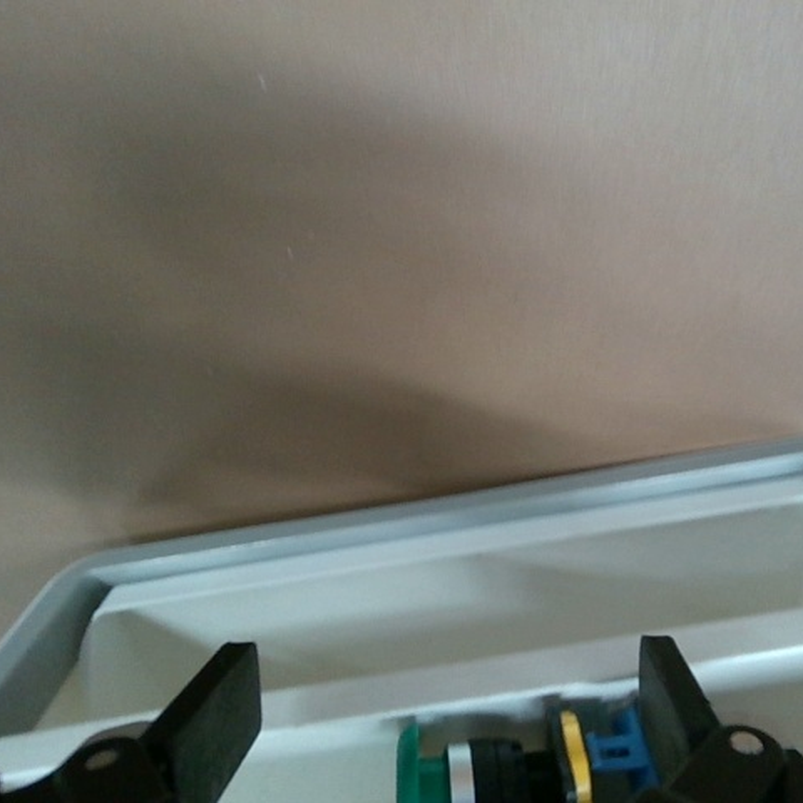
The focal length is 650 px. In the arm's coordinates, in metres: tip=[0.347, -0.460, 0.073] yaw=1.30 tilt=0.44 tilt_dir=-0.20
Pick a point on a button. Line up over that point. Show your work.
Button: at (474, 772)
Going straight down, the gripper lands at: (453, 653)
Error right in the picture ~ 0.005 m
Error up in the picture ~ -0.003 m
Picture right, in the arm's axes = (cos(yaw), sin(yaw)) = (cos(1.30), sin(1.30)) = (0.267, 0.964)
Picture up, in the arm's axes = (-sin(yaw), cos(yaw)) = (-0.964, 0.267)
Move = error right * picture right + error up * picture up = 0.005 * (0.267, 0.964) + (-0.003) * (-0.964, 0.267) = (0.004, 0.004) m
Goal = tip + move = (0.347, -0.460) + (0.004, 0.004) = (0.351, -0.456) m
Distance to move = sqrt(0.004**2 + 0.004**2) = 0.006 m
Lined up to begin with (within 0.02 m)? 0.006 < 0.02, so yes
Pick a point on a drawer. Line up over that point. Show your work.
Drawer: at (506, 588)
Going straight down, the gripper lands at: (453, 653)
Error right in the picture ~ 0.016 m
Error up in the picture ~ -0.027 m (as if seen from straight overhead; perspective puts the point's pixel above the landing spot)
Picture right, in the arm's axes = (cos(yaw), sin(yaw)) = (cos(1.30), sin(1.30)) = (0.267, 0.964)
Picture up, in the arm's axes = (-sin(yaw), cos(yaw)) = (-0.964, 0.267)
Move = error right * picture right + error up * picture up = 0.016 * (0.267, 0.964) + (-0.027) * (-0.964, 0.267) = (0.030, 0.008) m
Goal = tip + move = (0.347, -0.460) + (0.030, 0.008) = (0.377, -0.452) m
Distance to move = sqrt(0.030**2 + 0.008**2) = 0.031 m
Lined up to begin with (within 0.02 m)? 0.031 >= 0.02, so no
